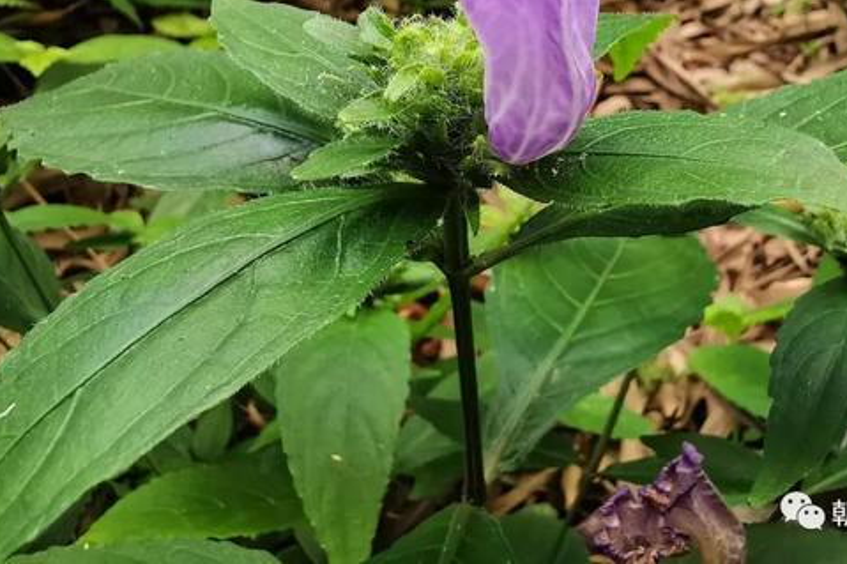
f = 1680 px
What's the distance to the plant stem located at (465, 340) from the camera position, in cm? Roughly 31.6 centimetres
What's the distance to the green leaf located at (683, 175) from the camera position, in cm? Roughly 25.4 centimetres
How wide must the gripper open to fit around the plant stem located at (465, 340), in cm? Roughly 0.3 centimetres
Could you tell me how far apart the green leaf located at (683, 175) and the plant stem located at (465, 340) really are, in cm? Roughly 7.7 centimetres
